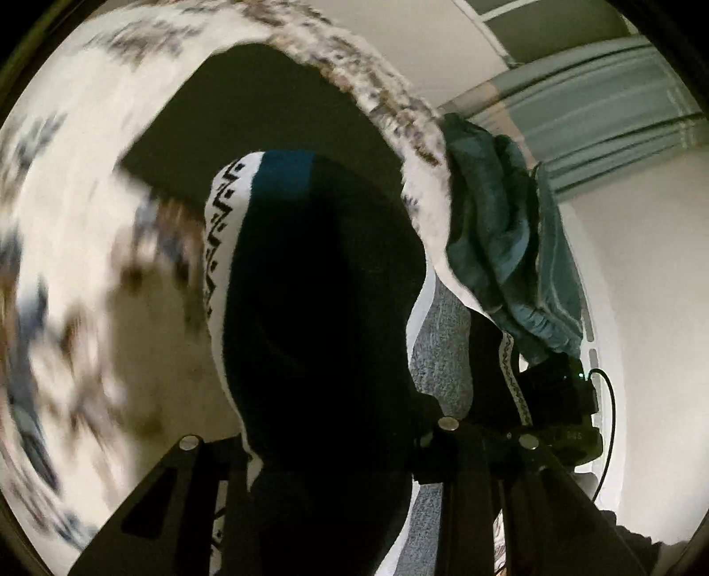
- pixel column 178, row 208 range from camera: 203 millimeters.
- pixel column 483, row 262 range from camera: 558 millimeters.
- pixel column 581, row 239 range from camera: 1080 millimeters.
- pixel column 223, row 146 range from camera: 196 millimeters.
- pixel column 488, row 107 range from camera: 965 millimeters.
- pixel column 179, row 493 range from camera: 45 millimeters.
